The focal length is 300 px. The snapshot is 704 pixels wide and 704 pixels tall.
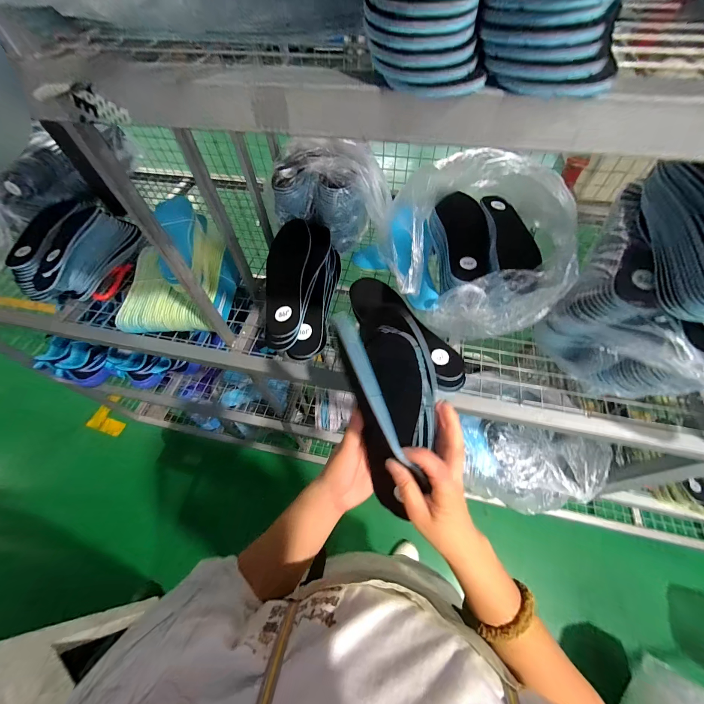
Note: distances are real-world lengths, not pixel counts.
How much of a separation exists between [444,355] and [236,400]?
0.754 meters

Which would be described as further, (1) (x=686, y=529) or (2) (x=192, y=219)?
(1) (x=686, y=529)

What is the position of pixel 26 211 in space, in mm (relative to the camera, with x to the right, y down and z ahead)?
(-718, -310, 663)

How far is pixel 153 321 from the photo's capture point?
509 millimetres

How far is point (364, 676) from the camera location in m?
0.199

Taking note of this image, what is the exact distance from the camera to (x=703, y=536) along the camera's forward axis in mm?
1054

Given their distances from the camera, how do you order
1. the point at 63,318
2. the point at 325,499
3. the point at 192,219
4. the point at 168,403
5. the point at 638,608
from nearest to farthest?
the point at 325,499 → the point at 192,219 → the point at 63,318 → the point at 168,403 → the point at 638,608

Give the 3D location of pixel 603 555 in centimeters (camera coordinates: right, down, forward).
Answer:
(90.1, 72.8, 107.4)

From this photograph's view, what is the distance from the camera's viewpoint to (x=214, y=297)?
0.522 meters

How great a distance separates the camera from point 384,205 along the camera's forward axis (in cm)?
57.6

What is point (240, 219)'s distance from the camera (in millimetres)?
497

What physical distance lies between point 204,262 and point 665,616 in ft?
5.556

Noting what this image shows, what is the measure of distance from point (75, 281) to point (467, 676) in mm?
788

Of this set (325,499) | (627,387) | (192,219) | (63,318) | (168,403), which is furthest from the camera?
(168,403)

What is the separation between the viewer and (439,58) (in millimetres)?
141

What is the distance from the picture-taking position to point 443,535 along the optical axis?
10.97 inches

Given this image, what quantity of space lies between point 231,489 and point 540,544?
122.2 cm

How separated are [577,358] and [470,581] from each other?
32.9 centimetres

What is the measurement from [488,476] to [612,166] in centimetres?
62.6

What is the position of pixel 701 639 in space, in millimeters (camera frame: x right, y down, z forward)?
(1168, 961, 1004)

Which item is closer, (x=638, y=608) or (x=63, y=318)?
(x=63, y=318)

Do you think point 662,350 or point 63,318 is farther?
point 63,318

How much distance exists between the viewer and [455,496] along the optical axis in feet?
0.907
